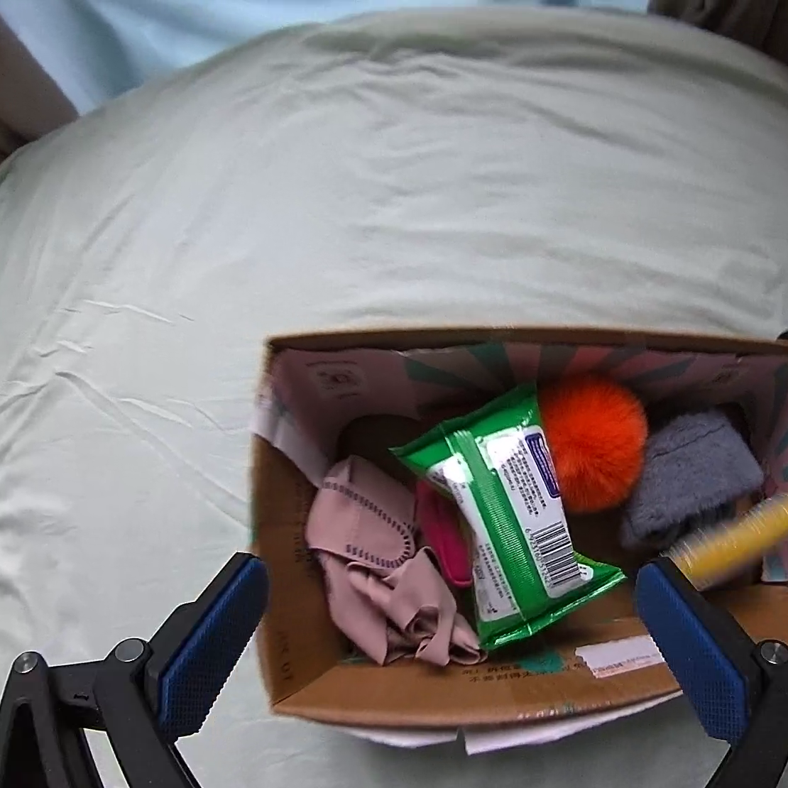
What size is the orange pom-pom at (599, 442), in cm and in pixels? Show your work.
Real size ≈ 6.9 cm
Opposite edges: (580, 374), (618, 506)
Apparent size = sqrt((618 - 580)^2 + (506 - 374)^2) = 137 px
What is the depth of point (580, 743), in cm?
22.8
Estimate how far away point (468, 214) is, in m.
0.30
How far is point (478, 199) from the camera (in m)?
0.31
